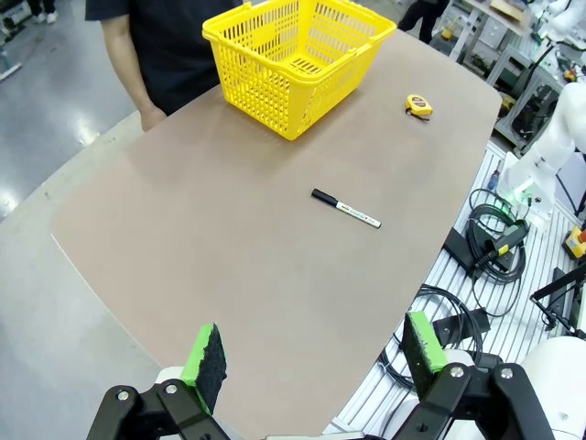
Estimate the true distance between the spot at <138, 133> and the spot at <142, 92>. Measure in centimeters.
About 107.8 centimeters.

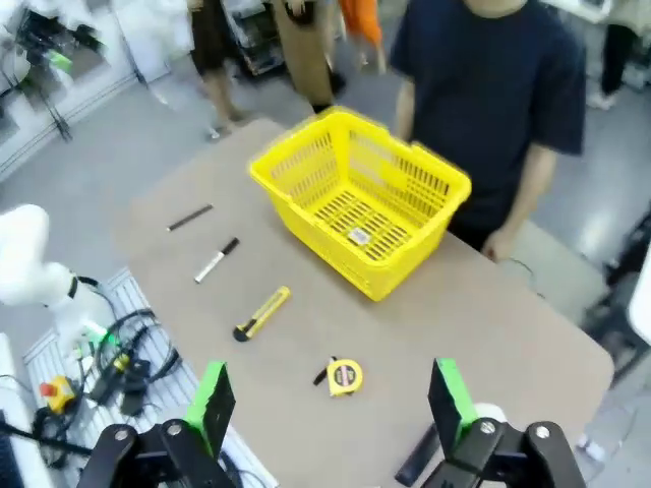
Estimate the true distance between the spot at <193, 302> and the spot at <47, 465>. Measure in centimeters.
About 64.1 centimeters.

